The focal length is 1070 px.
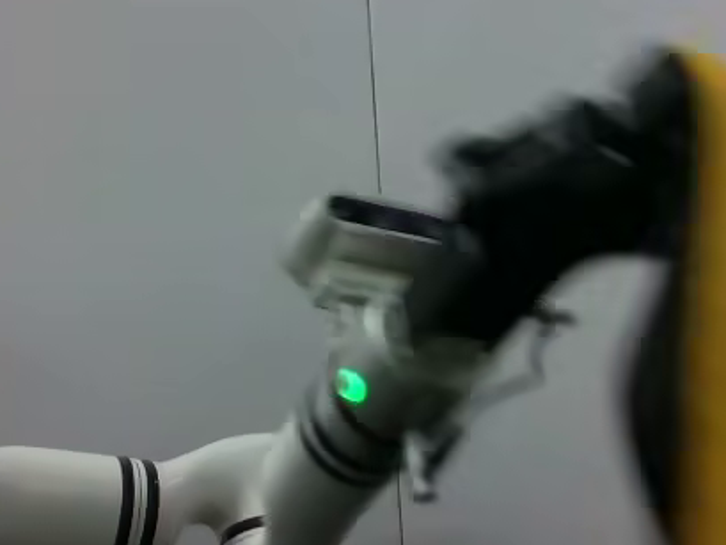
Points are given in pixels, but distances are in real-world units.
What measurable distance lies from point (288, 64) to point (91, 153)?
0.159 metres

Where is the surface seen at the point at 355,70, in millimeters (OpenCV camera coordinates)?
(-5, -152, 816)

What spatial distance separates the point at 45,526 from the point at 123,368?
283 mm

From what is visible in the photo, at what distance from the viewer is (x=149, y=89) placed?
79.3cm

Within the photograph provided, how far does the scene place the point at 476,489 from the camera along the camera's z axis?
779 millimetres

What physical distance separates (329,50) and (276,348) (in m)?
0.229

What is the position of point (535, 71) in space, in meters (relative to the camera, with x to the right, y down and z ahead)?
(0.132, -0.154, 0.832)

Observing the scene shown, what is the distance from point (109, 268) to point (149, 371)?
0.079m

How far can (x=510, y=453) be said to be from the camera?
0.785m

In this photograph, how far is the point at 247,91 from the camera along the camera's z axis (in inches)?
31.61

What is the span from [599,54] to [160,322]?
392 millimetres

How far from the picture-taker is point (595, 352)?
80.3 centimetres

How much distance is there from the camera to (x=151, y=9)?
80.2 centimetres

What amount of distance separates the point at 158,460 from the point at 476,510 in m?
0.231

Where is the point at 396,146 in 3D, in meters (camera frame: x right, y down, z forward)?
(0.025, -0.095, 0.811)

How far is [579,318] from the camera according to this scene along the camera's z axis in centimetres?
80.6

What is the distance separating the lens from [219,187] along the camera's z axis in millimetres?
788

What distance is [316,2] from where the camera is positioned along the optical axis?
821 millimetres
